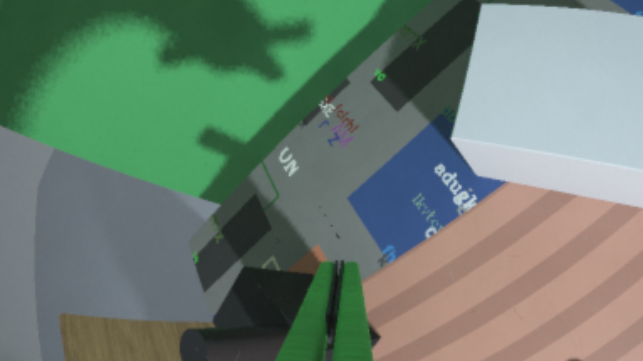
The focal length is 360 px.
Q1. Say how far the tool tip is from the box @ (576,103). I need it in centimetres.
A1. Estimated at 16 centimetres.

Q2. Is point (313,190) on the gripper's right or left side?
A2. Should be left.

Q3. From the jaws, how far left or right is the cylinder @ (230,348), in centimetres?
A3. About 6 centimetres to the left, I think.

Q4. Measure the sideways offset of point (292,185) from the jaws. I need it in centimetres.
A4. Looks like 6 centimetres to the left.

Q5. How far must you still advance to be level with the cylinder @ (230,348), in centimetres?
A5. I'd say 1 centimetre.

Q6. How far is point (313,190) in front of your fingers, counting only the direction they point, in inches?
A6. 8 inches.

